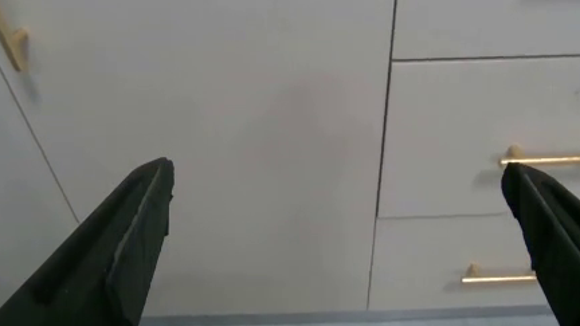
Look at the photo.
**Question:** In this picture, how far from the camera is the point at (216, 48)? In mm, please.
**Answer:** 437 mm or so.

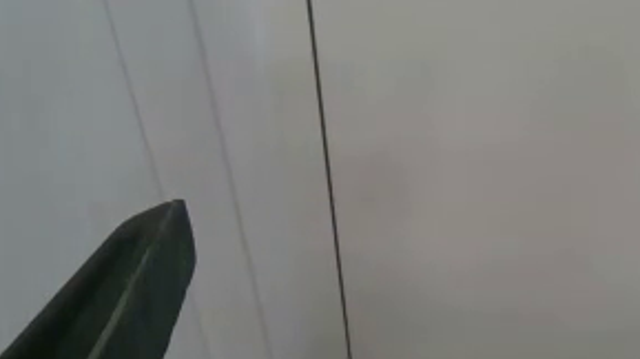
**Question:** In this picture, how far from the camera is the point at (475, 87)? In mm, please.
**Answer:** 463 mm or so.

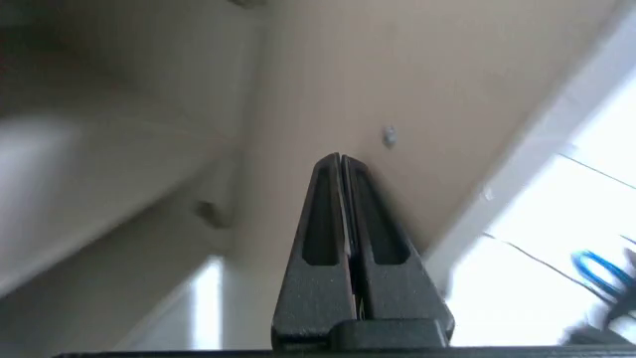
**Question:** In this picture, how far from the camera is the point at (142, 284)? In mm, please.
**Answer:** 584 mm or so.

